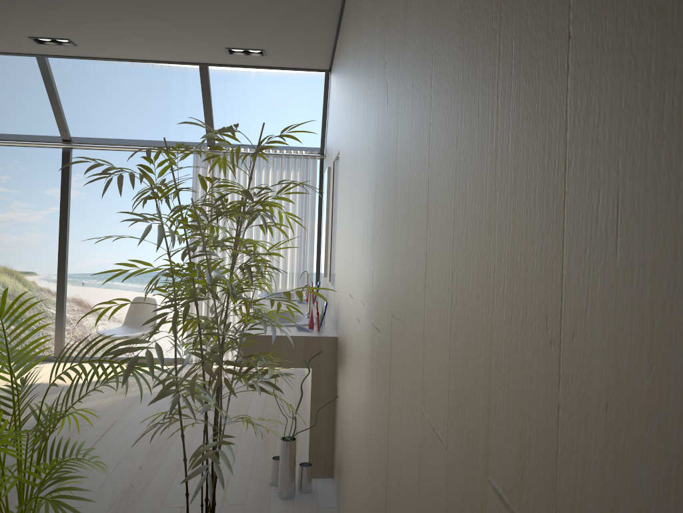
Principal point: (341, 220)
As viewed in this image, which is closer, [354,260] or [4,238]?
[354,260]

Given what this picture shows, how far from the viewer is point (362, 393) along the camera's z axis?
77.5 inches

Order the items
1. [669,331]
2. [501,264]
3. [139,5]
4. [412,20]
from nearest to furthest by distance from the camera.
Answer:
[669,331] → [501,264] → [412,20] → [139,5]

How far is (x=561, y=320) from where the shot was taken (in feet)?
1.69

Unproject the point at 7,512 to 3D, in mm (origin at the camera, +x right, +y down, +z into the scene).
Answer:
(-1141, 995, 2018)

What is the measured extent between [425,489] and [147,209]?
15.5 meters

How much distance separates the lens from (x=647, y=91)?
0.40 m

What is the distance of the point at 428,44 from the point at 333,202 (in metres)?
3.01

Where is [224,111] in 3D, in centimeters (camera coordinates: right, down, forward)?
(-316, -295, 1596)

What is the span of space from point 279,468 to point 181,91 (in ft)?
46.6

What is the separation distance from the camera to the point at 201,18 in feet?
13.1

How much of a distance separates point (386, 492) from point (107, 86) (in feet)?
51.5

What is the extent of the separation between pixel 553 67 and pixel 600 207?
16 centimetres

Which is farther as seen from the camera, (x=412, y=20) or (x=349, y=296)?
(x=349, y=296)

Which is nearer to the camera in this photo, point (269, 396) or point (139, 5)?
point (139, 5)

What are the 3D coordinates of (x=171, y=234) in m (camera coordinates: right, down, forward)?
(-0.54, 0.04, 1.87)

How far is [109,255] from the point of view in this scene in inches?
602

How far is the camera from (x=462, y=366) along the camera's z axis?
81 centimetres

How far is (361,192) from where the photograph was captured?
224 cm

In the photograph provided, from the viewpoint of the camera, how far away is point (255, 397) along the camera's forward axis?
4.70m

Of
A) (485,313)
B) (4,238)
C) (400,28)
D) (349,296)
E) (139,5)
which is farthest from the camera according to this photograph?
(4,238)

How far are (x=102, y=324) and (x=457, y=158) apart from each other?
1593 centimetres

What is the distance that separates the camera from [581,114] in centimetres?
49
